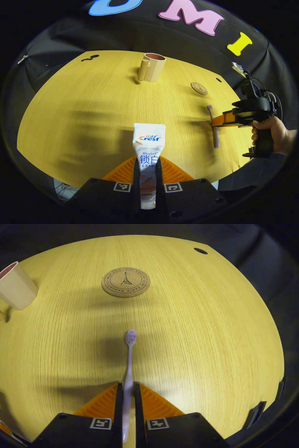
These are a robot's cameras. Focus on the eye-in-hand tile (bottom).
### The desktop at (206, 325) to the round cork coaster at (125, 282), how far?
163 mm

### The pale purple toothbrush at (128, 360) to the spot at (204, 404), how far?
141 mm

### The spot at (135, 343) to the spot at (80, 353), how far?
75 mm

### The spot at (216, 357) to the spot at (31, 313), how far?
338 mm

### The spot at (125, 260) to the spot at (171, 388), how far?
295 mm

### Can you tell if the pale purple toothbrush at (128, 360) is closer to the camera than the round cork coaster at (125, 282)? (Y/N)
Y

